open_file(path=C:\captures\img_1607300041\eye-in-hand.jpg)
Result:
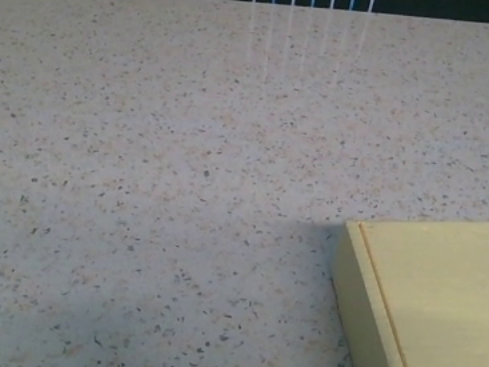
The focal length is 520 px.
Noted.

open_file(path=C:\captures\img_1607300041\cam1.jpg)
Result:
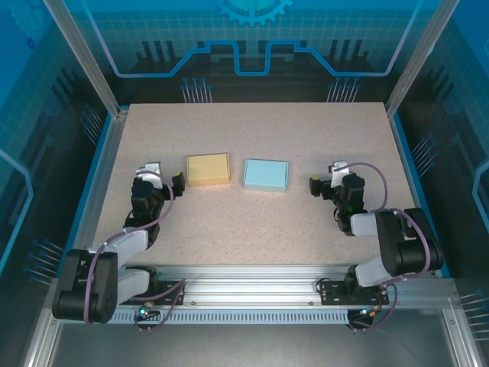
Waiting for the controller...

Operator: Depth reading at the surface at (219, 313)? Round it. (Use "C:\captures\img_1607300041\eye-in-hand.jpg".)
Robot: Roughly 24cm.
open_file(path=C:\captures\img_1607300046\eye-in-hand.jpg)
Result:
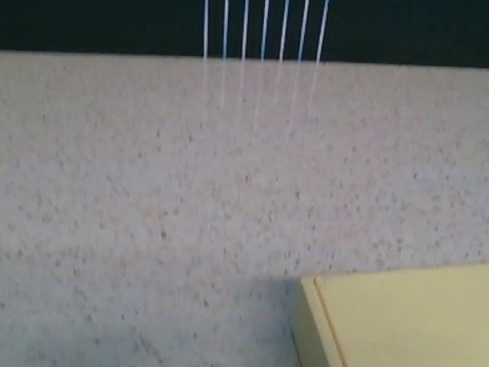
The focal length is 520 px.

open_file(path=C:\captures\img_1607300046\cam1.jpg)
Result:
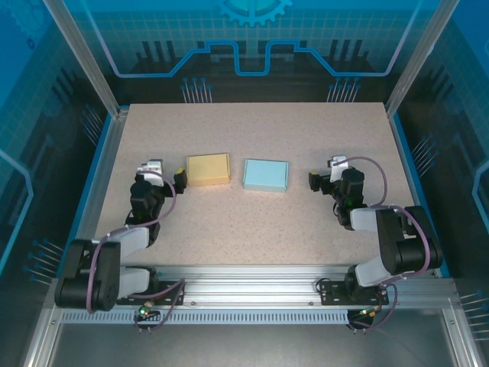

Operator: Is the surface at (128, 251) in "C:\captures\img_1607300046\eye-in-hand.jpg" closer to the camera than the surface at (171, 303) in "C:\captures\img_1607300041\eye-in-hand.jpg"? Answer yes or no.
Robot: No.
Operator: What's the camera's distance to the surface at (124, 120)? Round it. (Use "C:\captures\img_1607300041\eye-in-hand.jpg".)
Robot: Roughly 34cm.
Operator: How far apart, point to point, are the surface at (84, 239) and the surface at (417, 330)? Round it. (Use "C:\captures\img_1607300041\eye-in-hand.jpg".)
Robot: Roughly 17cm.
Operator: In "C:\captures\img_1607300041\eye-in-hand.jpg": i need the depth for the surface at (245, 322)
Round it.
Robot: Roughly 24cm.
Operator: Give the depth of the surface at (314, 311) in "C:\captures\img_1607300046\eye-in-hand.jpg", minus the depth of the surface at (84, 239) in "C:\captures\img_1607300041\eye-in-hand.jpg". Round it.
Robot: -4cm.
